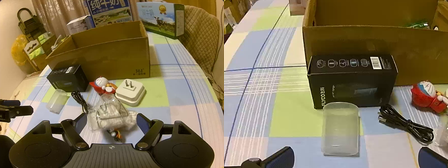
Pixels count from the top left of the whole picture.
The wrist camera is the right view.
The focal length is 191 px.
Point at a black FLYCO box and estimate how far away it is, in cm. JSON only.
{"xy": [352, 82], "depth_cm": 27.4}
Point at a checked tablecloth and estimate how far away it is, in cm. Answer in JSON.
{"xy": [259, 99], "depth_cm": 31.5}
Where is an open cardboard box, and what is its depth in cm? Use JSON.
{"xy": [429, 55], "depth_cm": 30.7}
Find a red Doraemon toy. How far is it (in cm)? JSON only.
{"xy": [427, 96], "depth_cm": 30.0}
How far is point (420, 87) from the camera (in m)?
0.306
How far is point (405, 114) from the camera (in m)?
0.318
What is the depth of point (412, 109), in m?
0.326
